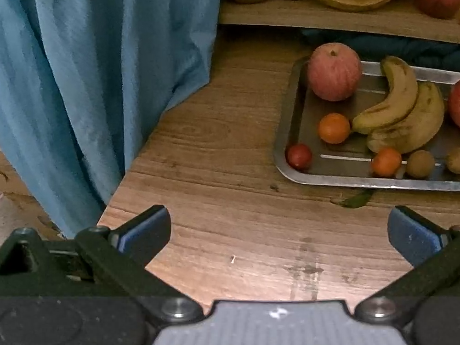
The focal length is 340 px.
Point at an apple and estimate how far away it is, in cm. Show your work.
Position in the image: (334, 71)
Edges: (324, 100), (343, 44)
Apparent size = √((343 - 324)² + (100 - 44)²) = 59 px
True size ≈ 7.2 cm
Distance = focal length × true size / apparent size = 340 × 7.2 / 59 = 41.5 cm
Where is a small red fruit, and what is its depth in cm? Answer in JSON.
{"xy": [298, 156], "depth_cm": 35.0}
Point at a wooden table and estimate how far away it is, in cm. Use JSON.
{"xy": [208, 221], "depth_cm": 33.2}
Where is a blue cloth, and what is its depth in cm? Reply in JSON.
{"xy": [70, 14], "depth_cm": 25.7}
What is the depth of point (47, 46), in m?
0.26
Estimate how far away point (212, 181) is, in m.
0.36
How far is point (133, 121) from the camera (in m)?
0.36
